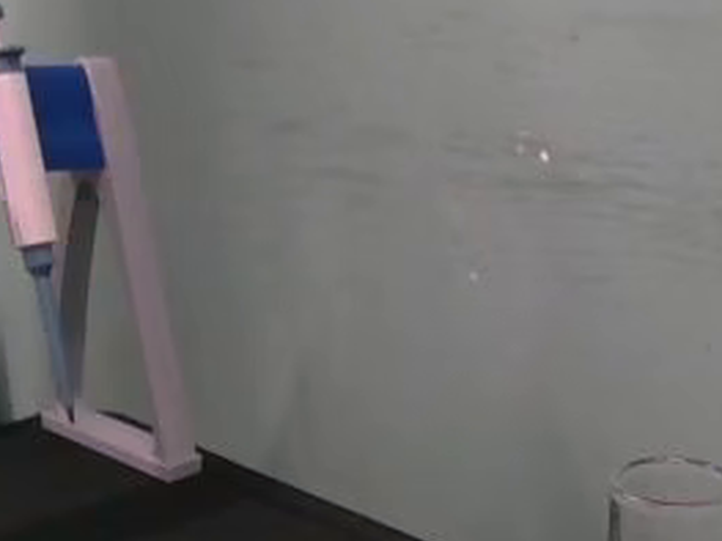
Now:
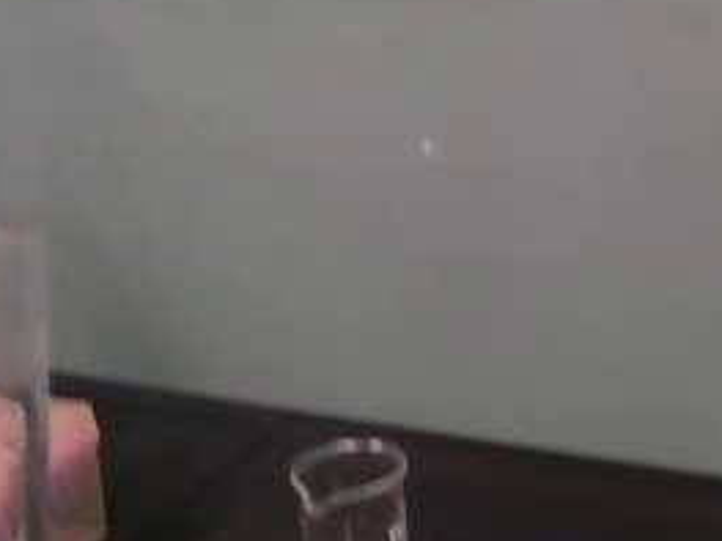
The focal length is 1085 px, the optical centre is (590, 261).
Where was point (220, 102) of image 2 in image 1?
[703, 324]
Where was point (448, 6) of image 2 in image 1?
out of view
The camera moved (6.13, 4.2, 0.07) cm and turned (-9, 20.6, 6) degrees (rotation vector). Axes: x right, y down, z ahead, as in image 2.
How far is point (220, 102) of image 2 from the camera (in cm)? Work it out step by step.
Match in image 1: (703, 324)
Lens distortion: small
With the camera's turn undone = (703, 324) rotated by (9, -20.6, -6) degrees = (303, 160)
Shift in x = 303 − 220 = 83 px
Pixels from centre = 303 − 590 = -287 px
Depth = (focal length × move right − pixels from centre × move ahead) / shift = (1085 × 6.13 − (-287) × 0.07) / 83 = (6651.05 − (-20.09)) / 83 = 6671.14 / 83 = 80.4 cm
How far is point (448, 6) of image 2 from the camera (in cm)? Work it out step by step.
Match in image 1: out of view, so can't triangulate
Estimated depth ≈ 71.7 cm
